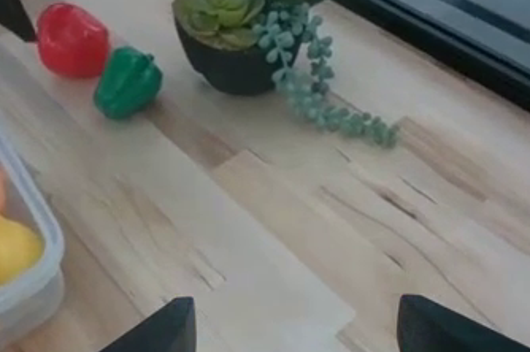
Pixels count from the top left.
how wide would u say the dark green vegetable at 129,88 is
About 4.1 centimeters.
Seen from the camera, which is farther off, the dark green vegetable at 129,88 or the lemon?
The dark green vegetable.
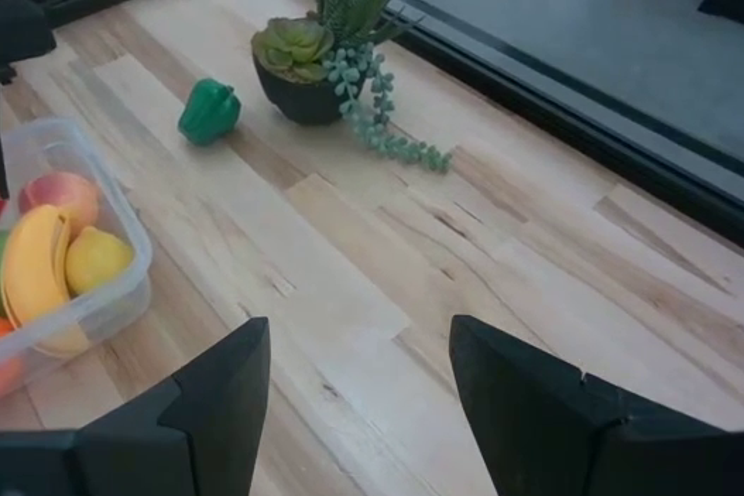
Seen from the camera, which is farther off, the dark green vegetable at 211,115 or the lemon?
The dark green vegetable.
